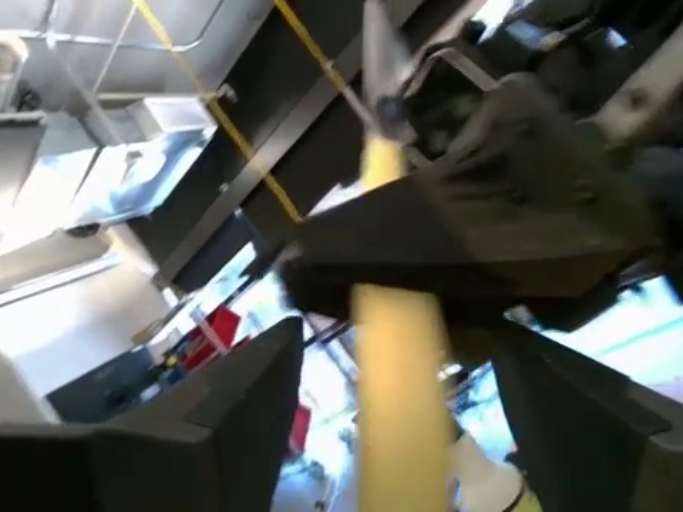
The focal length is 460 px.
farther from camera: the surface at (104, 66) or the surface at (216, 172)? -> The surface at (216, 172) sits farther back.
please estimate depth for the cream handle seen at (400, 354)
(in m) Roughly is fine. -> Looks like 0.1 metres.
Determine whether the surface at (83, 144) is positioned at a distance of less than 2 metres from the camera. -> No
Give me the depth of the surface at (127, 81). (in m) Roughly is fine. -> 3.1 metres from the camera.
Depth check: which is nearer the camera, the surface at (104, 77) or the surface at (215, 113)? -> The surface at (104, 77) is the nearer one.
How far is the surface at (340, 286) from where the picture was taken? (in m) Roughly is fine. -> It's about 0.1 metres away.
